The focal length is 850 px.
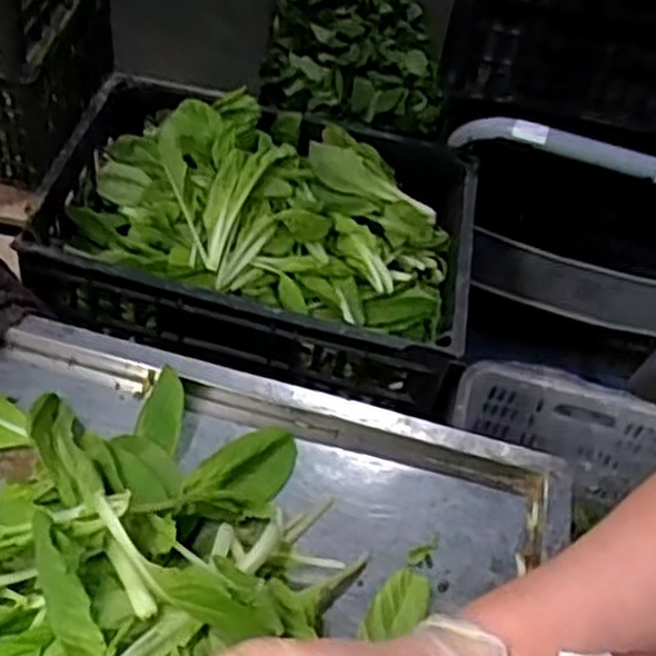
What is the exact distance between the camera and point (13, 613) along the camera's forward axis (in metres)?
0.494

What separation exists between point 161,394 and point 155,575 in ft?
0.549

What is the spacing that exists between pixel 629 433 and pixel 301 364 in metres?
0.641

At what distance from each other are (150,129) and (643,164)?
1.897 ft

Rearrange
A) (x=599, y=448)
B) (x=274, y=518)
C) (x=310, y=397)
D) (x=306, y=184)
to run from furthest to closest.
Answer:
(x=599, y=448) > (x=306, y=184) > (x=310, y=397) > (x=274, y=518)

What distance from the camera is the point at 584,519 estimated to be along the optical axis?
1.388 metres

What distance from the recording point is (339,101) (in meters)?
1.440

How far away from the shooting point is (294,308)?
2.849 ft

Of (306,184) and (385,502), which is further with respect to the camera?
(306,184)

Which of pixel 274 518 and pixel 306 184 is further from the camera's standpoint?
pixel 306 184

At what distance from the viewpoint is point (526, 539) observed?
0.601 m

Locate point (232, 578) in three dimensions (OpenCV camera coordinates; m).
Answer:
(-0.056, 0.148, 0.495)

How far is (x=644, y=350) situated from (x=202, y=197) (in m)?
0.891

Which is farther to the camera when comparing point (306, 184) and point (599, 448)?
point (599, 448)

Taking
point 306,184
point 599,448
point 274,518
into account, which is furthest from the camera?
point 599,448

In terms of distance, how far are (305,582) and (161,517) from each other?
0.107 m

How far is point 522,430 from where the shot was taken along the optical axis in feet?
4.469

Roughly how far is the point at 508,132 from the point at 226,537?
1.975 ft

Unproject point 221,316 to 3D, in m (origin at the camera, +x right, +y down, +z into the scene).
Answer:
(-0.109, -0.012, 0.860)

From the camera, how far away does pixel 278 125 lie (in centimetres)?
103.0

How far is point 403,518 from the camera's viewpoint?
1.959 ft

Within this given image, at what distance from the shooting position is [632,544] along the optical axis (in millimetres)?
356

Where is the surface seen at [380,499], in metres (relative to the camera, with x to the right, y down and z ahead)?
(0.037, 0.122, 0.605)
